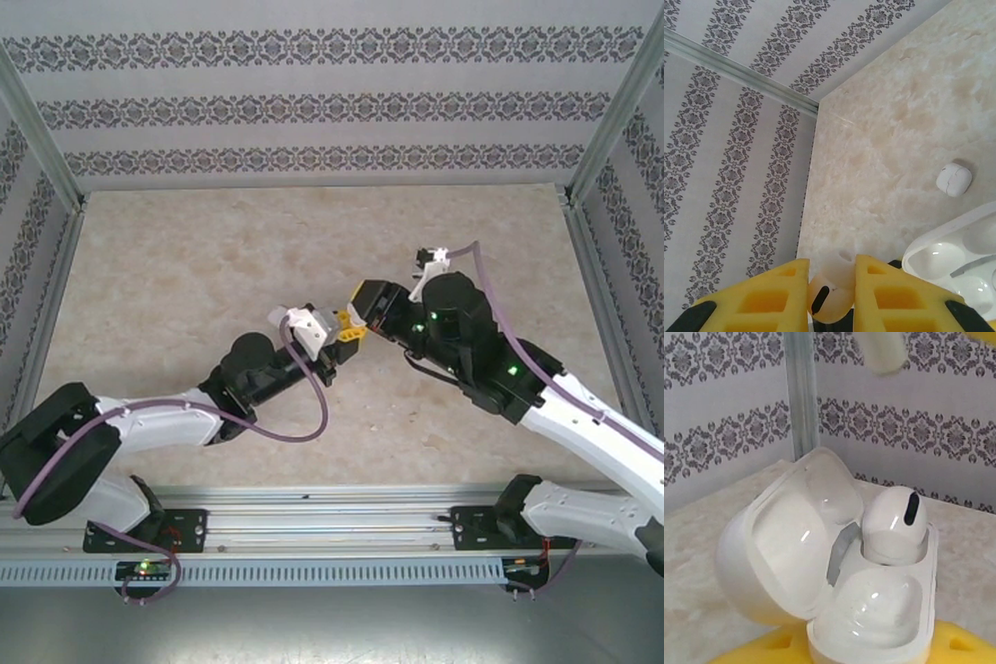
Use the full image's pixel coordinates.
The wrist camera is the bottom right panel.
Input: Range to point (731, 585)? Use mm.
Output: That's 71 millimetres.
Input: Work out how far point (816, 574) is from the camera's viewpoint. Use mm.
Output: Depth: 81 millimetres.
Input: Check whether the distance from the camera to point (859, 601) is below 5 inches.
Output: yes
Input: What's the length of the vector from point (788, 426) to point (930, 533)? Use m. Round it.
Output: Just about 0.75 metres.
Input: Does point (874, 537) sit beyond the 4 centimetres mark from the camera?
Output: yes
